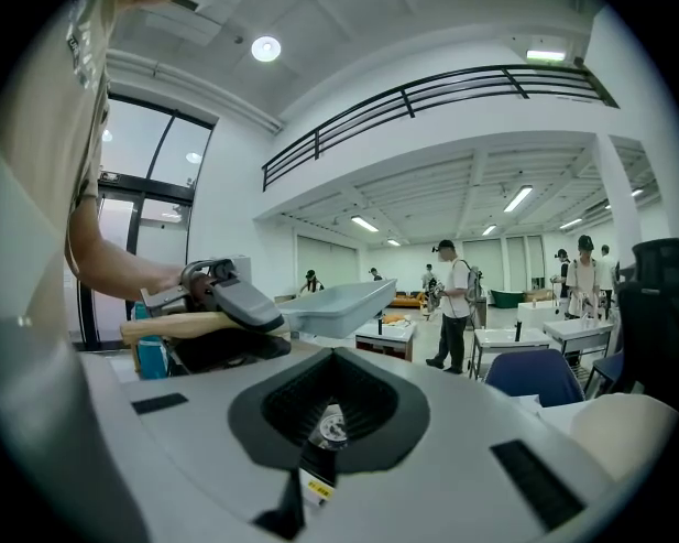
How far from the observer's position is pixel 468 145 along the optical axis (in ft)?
3.926

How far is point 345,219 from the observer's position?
4.190 m

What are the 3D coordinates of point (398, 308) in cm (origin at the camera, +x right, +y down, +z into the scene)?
(211.6, 133.4, 568.4)

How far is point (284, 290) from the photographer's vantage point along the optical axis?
146.73 inches

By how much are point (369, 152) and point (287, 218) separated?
2645 mm

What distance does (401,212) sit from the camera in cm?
363.2

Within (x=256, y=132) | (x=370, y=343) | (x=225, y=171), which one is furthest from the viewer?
(x=256, y=132)

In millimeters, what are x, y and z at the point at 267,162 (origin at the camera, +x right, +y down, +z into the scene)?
(-1548, -2379, 3051)

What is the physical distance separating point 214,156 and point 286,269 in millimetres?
2877

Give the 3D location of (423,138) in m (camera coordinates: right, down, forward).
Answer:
(0.863, -1.350, 1.320)

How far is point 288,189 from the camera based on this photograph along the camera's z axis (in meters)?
2.448

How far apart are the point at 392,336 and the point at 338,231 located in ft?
13.938

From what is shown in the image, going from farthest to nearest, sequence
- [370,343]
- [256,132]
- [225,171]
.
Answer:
1. [256,132]
2. [225,171]
3. [370,343]

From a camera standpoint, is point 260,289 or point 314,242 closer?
point 260,289

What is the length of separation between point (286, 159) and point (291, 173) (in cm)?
49.3

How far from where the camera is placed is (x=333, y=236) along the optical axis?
519.6cm

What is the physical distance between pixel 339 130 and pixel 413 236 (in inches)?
169.38

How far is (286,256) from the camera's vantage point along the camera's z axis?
3829 millimetres

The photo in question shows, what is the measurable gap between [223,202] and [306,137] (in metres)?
1.953

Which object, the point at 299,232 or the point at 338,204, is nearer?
the point at 338,204

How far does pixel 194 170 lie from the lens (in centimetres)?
223.0

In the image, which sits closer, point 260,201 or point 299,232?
point 260,201

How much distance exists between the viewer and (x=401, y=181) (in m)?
2.401
